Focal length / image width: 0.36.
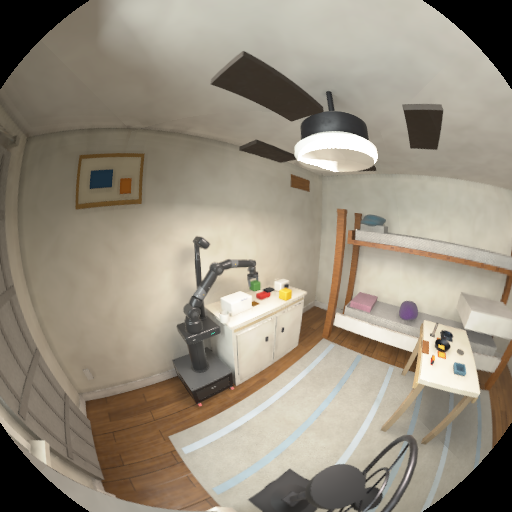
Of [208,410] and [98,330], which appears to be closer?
[98,330]

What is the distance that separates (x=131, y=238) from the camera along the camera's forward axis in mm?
1298

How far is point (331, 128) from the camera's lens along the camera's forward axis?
0.68m

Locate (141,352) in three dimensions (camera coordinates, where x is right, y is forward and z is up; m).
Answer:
(-1.164, 1.439, -0.981)

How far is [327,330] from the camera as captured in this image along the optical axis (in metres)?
2.47

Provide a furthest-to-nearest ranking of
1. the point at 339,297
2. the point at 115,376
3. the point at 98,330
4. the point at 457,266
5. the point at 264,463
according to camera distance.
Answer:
the point at 339,297 > the point at 457,266 > the point at 115,376 > the point at 98,330 > the point at 264,463

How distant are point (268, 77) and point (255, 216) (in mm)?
1791

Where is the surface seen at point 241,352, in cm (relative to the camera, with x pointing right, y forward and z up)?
(-14.0, 160.4, -93.0)

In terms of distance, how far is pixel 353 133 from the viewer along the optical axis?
2.178ft

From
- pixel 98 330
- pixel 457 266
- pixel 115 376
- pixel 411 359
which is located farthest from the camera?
pixel 457 266

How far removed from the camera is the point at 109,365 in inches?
46.79

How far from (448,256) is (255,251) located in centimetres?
238.6

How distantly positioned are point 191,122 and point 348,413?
3025 millimetres

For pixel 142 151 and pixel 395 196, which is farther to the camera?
pixel 395 196

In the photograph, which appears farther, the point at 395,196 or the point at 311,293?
the point at 311,293

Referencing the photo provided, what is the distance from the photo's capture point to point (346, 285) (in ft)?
10.06

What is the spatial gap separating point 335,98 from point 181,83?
0.97m

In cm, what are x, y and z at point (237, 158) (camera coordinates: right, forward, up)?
(-20.8, 186.1, 109.4)

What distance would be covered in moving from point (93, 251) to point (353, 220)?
3.51 m

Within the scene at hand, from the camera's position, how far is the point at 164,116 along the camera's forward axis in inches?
40.31

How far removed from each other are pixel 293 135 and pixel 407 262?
2463 mm

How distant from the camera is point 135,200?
1.25 metres

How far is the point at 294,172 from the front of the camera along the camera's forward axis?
2.55m
